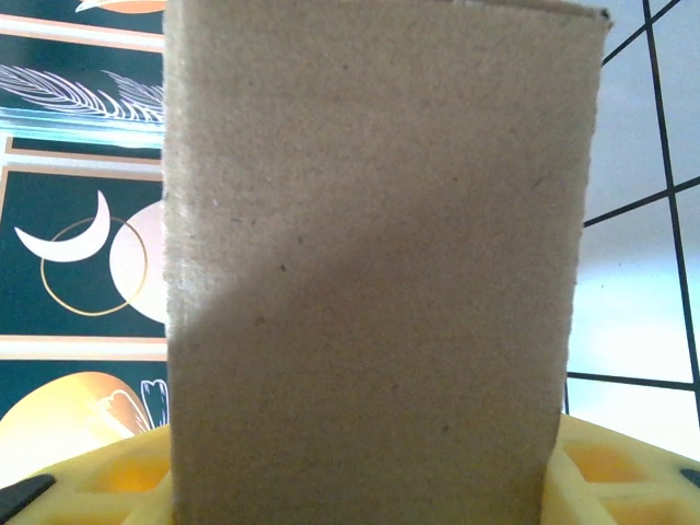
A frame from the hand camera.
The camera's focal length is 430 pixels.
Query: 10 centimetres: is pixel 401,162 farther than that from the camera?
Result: No
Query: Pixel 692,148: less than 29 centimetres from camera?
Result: Yes
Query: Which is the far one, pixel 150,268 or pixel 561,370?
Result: Of the two, pixel 150,268 and pixel 561,370, the farther is pixel 150,268.
